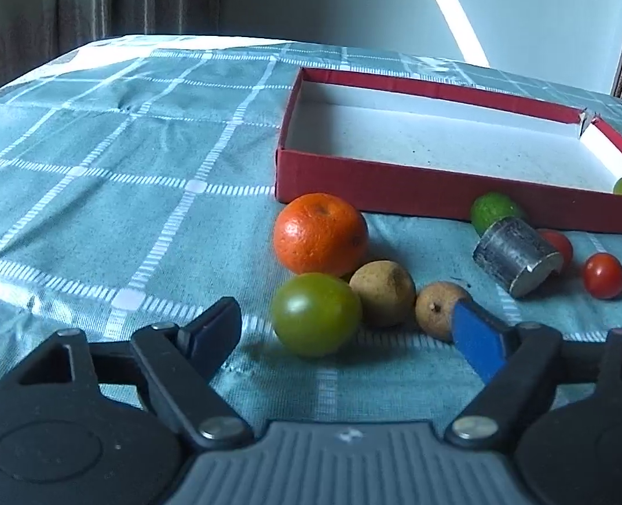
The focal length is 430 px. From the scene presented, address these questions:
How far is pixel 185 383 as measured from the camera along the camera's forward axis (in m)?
0.080

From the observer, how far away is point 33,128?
0.316 meters

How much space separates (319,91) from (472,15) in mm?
899

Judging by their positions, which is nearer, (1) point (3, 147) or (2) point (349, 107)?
(1) point (3, 147)

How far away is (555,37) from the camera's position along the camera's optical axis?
0.938m

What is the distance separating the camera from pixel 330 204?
205 mm

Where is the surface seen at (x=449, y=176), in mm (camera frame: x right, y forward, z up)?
(79, 235, 43)

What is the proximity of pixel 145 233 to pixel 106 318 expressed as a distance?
2.57 inches

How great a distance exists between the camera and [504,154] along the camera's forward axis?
344 millimetres

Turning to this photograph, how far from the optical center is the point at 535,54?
3.250 feet

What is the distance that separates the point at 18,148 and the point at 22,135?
0.091 ft

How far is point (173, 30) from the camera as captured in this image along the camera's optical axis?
1106mm

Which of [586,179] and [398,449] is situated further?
[586,179]

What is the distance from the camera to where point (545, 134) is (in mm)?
397

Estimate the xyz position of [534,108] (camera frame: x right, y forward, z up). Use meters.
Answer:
(0.234, 0.391, 0.147)

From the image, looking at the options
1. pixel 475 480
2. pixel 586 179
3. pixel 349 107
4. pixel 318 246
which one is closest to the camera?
pixel 475 480

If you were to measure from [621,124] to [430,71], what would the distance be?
0.307 meters
